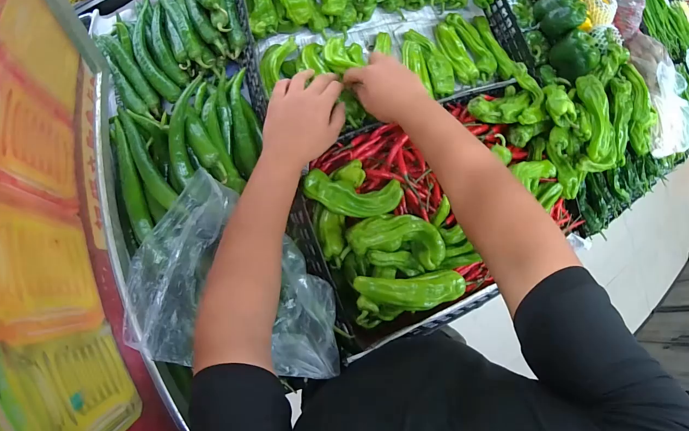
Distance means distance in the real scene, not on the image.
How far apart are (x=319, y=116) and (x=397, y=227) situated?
0.608ft

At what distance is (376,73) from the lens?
1.350ft

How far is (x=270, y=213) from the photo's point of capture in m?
0.374

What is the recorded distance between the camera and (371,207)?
0.456 m

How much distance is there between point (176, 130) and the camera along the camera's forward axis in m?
0.369

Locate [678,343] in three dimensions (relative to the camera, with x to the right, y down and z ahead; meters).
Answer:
(1.894, 0.835, 1.123)

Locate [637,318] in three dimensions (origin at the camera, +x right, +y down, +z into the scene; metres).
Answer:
(2.017, 0.802, 1.625)

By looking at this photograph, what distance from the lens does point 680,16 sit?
71.6 cm

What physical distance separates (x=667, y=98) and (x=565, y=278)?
0.698 m

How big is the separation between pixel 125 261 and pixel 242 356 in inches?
8.14

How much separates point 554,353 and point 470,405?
7.9 cm

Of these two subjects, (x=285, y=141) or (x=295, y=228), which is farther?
(x=295, y=228)

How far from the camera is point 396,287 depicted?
0.436 metres

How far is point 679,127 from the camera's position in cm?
49.4

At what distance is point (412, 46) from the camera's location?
0.550m

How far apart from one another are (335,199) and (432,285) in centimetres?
18.8

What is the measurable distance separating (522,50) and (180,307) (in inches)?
28.75

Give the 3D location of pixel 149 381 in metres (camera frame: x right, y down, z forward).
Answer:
(-0.228, 0.186, 0.299)

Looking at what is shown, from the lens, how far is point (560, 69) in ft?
1.736
